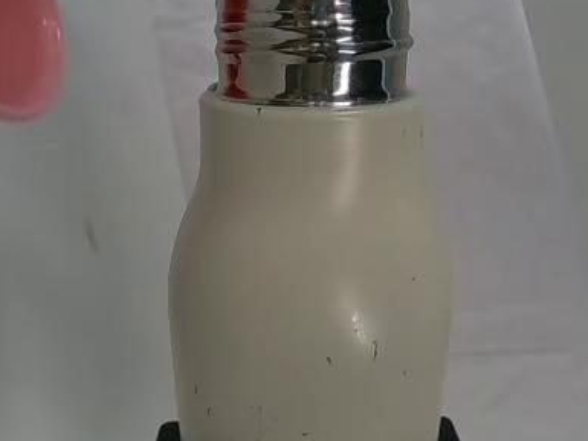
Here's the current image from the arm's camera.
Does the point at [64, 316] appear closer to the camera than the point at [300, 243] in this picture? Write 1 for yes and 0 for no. 0
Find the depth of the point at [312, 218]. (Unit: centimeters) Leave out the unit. 11.4
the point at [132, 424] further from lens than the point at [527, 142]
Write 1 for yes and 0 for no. 0
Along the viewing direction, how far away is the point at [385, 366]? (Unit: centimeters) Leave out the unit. 12.2
